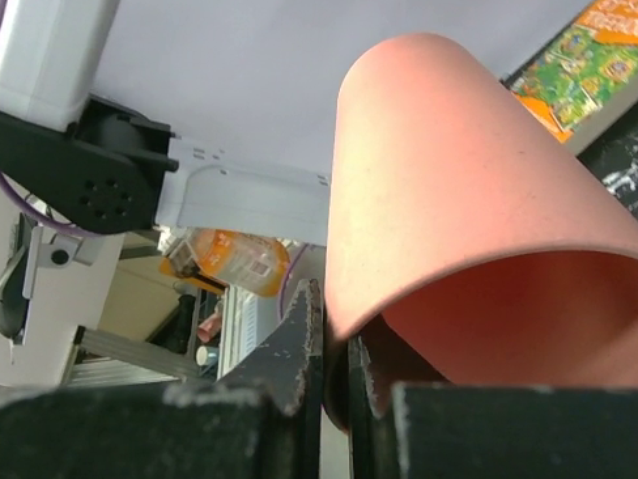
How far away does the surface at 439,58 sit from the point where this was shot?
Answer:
16.0 cm.
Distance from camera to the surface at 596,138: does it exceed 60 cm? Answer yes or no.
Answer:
No.
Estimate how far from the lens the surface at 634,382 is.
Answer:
12.2 cm.
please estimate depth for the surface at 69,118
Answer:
33.3 cm.
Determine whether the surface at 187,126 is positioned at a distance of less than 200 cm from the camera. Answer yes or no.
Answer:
Yes.
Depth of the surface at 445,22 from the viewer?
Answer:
65.0 cm.
